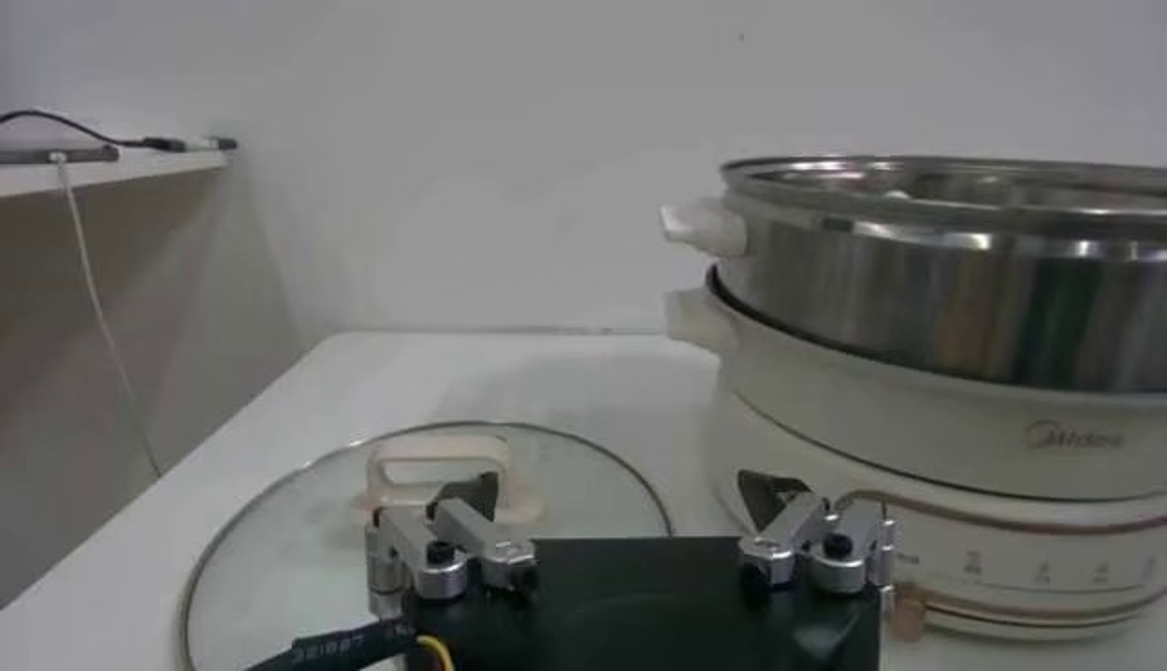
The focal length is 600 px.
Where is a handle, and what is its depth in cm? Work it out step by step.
Position in the image: (702, 227)
Endpoints: (662, 227), (746, 227)
Apparent size = 746 - 662 = 84 px
True size ~ 4.7 cm
Distance from the camera = focal length * true size / apparent size = 600 * 4.7 / 84 = 33.6 cm
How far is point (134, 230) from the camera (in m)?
0.694
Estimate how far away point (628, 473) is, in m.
0.447
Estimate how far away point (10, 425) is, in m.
0.782
